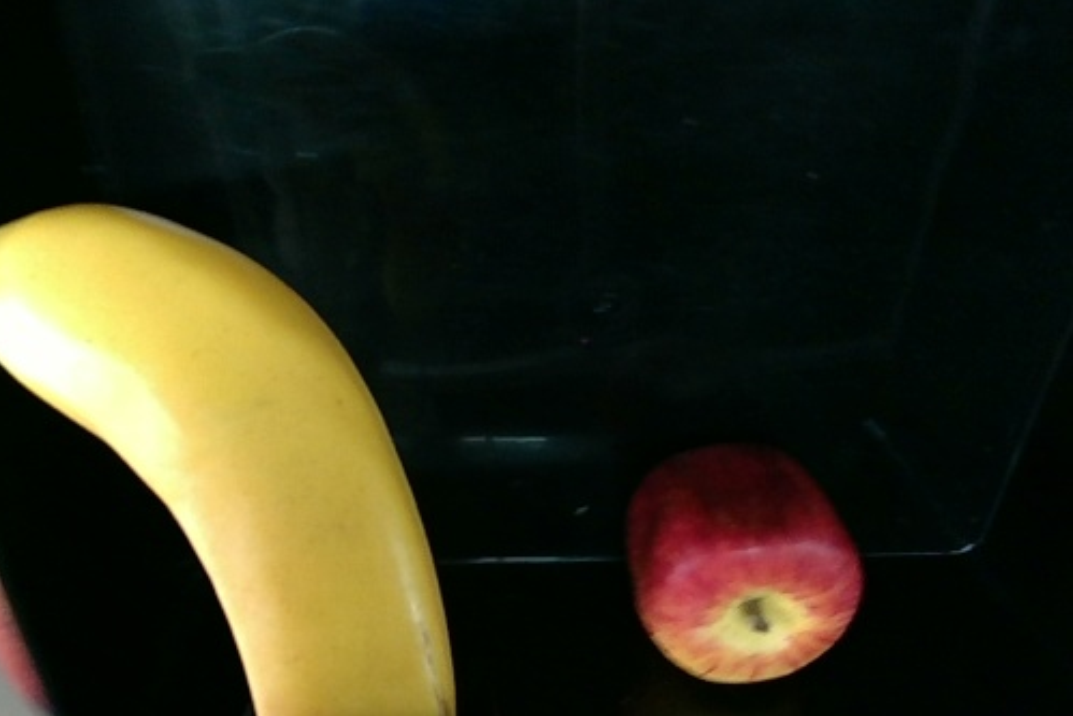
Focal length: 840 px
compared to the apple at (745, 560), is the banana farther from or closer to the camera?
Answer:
closer
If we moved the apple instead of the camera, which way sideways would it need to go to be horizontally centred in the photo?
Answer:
left
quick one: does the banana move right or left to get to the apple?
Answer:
right
